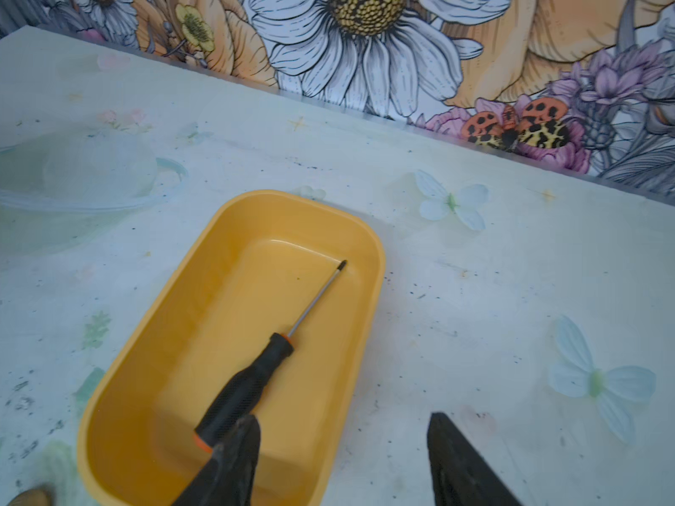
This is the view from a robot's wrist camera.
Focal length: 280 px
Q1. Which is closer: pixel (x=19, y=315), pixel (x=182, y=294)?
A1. Pixel (x=182, y=294).

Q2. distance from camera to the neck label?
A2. Neck label not visible.

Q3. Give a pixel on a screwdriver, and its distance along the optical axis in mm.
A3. (x=254, y=385), 229 mm

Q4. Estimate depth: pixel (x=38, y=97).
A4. 434 mm.

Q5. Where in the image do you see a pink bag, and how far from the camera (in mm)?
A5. Not visible.

